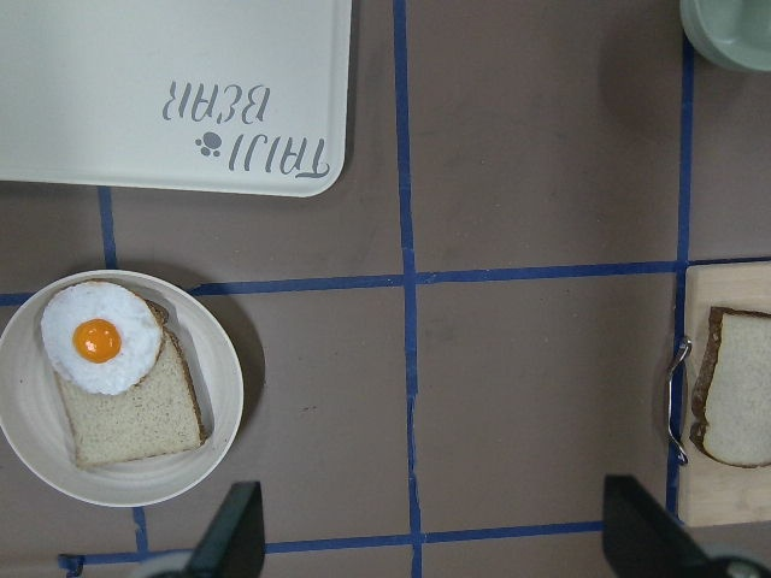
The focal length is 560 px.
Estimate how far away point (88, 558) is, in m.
0.500
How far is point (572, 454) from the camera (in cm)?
50.5
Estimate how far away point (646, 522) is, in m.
0.121
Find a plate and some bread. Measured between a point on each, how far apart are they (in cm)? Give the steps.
Plate: at (33, 418), depth: about 46.5 cm
Bread: at (731, 391), depth: about 47.5 cm
Offset in the image plane: about 58.9 cm
Depth offset = 47.5 - 46.5 = 1.0 cm
Straight-line distance = sqrt(offset in the image plane^2 + depth offset^2) = sqrt(58.9^2 + 1.0^2) = 58.9 cm
